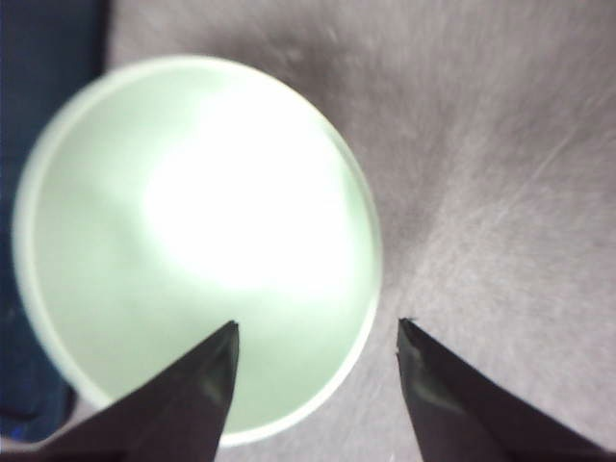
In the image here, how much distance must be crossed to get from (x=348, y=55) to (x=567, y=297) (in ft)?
0.454

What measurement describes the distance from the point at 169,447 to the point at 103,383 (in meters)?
0.109

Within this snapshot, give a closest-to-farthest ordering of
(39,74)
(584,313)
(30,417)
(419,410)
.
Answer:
(419,410) < (584,313) < (39,74) < (30,417)

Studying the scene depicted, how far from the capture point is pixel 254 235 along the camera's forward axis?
20.7 centimetres

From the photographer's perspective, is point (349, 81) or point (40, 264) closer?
point (40, 264)

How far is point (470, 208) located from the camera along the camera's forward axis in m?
0.186

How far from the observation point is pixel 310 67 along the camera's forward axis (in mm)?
192

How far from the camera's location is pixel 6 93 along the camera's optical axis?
217 mm

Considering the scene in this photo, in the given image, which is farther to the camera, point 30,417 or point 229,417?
point 30,417

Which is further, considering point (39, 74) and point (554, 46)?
point (39, 74)

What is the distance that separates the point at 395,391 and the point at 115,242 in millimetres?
144

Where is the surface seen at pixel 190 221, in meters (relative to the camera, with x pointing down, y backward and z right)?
(-0.004, -0.209, -0.061)

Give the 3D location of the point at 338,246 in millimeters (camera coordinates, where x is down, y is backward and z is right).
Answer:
(8, -195, 10)

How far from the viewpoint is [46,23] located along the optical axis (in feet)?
0.683

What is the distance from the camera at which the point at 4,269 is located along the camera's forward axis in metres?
0.230

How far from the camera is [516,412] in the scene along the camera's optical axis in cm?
7.7

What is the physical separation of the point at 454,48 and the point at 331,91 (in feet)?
0.175

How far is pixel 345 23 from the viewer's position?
7.37 inches

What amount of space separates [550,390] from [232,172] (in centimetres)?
17.0

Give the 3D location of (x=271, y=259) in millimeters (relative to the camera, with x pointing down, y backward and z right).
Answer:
(14, -207, -21)

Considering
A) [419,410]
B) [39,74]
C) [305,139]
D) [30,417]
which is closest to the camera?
[419,410]

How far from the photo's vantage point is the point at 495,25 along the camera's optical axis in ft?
0.579

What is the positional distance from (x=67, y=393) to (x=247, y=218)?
5.32 inches
